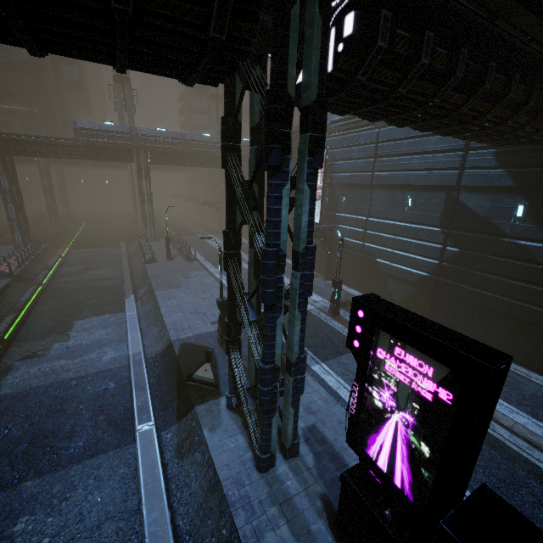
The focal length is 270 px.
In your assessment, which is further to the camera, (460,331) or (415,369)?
(460,331)

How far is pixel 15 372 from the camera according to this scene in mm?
13203

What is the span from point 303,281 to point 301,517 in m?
6.03

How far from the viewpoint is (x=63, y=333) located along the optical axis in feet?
54.6

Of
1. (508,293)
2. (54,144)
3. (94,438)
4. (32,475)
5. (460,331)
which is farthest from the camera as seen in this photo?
(54,144)

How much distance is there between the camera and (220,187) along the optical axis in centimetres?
4888

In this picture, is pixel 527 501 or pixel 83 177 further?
pixel 83 177

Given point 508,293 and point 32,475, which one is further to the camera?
point 508,293

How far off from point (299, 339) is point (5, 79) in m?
64.1

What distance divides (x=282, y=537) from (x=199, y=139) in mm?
39004

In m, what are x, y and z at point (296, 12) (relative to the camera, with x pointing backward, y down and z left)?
(-4.77, -4.55, -0.44)

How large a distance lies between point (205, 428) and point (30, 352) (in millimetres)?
12227

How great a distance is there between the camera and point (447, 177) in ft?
49.5

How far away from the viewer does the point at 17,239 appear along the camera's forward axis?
3052 cm

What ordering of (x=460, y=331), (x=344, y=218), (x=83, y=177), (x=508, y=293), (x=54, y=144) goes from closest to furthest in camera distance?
(x=508, y=293), (x=460, y=331), (x=344, y=218), (x=54, y=144), (x=83, y=177)

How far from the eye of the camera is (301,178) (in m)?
5.89

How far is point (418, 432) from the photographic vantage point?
429 cm

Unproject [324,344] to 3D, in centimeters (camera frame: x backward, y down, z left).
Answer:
(-1457, 389, -285)

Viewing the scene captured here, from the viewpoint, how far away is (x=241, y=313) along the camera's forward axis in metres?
7.80

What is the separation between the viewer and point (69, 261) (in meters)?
31.0

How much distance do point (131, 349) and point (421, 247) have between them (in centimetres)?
1768

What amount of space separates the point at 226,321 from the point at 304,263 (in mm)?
3830

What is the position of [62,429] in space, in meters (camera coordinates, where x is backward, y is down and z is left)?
(-10.31, 6.01, 7.94)
